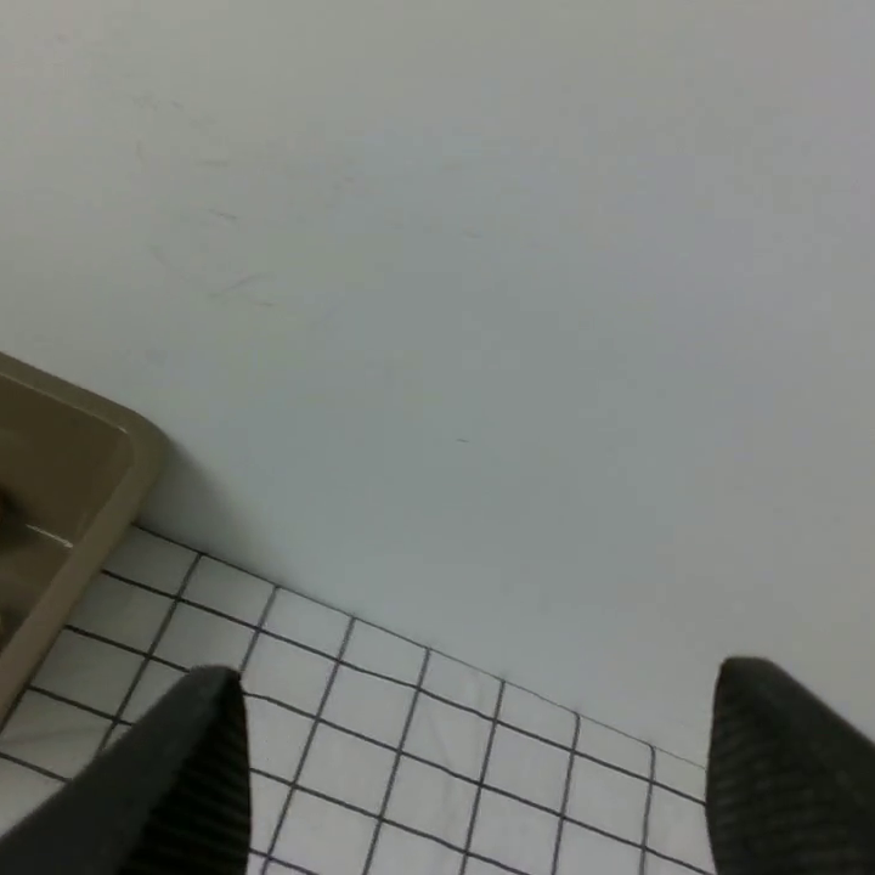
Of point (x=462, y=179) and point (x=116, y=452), point (x=116, y=452) is lower.
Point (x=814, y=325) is 27.5 cm above the table.
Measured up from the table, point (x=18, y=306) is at 11.8 cm.
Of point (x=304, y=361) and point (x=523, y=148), point (x=304, y=361) is lower.
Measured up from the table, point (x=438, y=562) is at 6.6 cm.
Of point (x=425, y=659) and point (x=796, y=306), point (x=796, y=306) is higher.
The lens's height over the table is 47.7 cm.
